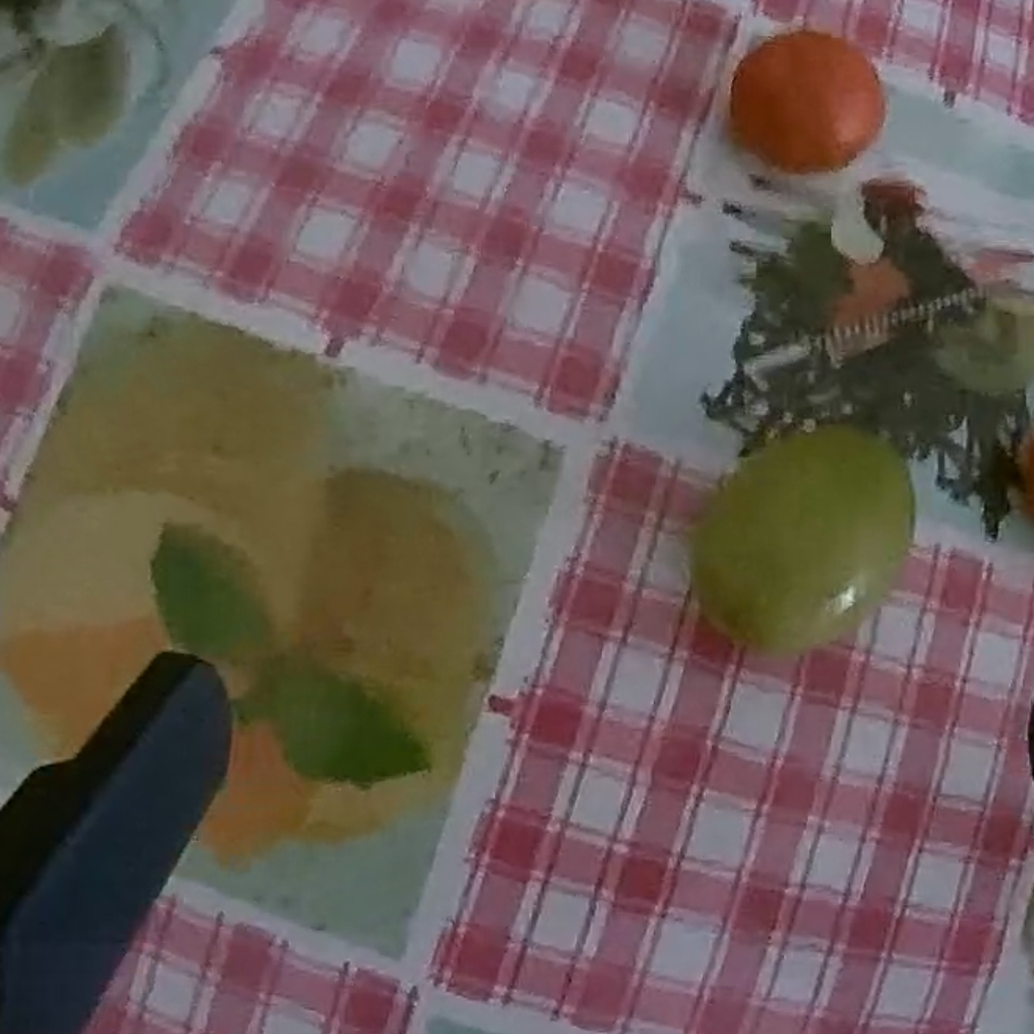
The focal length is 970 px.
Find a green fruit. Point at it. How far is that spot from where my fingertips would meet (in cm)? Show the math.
Where the fingertips would meet: at (620, 628), depth: about 13.1 cm
Green fruit: at (806, 538), depth: about 17.0 cm
Ahead = object depth - fingertip depth = 17.0 - 13.1 = 3.9 cm
Right of the fingertips: about 3.4 cm
Down from the fingertips: about -0.6 cm
Distance = sqrt(ahead^2 + right^2 + down^2) = sqrt(3.9^2 + 3.4^2 + (-0.6)^2) = 5.2 cm
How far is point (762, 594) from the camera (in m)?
0.170
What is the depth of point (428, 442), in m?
0.200
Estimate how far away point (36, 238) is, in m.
0.200
